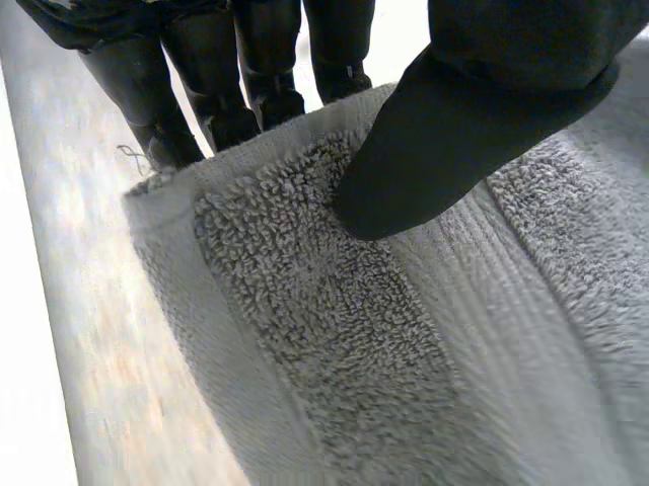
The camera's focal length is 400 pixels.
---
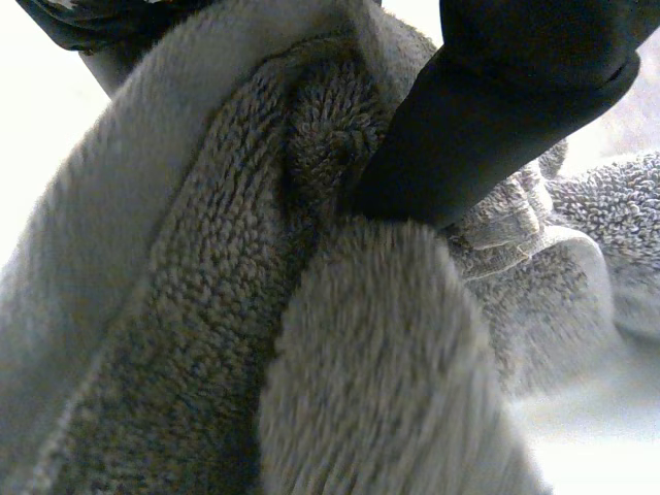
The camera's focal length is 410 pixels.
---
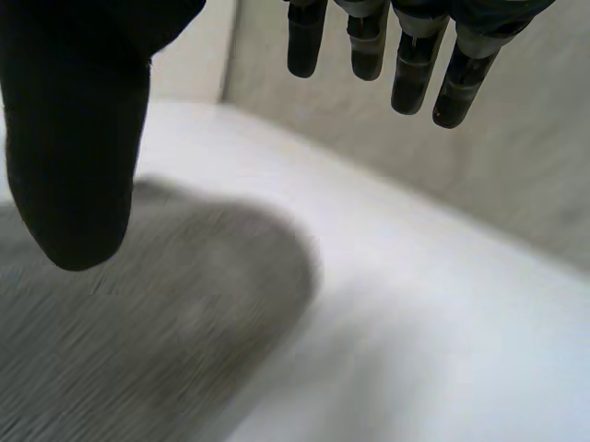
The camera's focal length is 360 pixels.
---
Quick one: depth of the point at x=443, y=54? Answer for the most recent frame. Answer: 58.3 centimetres.
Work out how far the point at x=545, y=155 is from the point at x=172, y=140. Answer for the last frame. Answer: 60.7 centimetres.
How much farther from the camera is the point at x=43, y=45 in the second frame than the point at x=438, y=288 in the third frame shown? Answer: 14.1 centimetres.
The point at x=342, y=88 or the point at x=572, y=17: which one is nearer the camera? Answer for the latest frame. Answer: The point at x=572, y=17.
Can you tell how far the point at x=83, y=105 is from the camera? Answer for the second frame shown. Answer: 58.4 centimetres.
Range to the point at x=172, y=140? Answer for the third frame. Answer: 67.1 centimetres.
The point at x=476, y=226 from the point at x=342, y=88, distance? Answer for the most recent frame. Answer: 36.0 centimetres.
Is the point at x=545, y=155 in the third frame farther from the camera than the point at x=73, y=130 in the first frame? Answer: No.
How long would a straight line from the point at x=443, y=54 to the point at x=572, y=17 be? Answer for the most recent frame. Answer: 16.4 centimetres.
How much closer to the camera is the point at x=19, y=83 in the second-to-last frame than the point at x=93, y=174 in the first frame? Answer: 8.5 centimetres.
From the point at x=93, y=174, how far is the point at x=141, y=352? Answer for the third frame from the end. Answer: 31.4 centimetres.
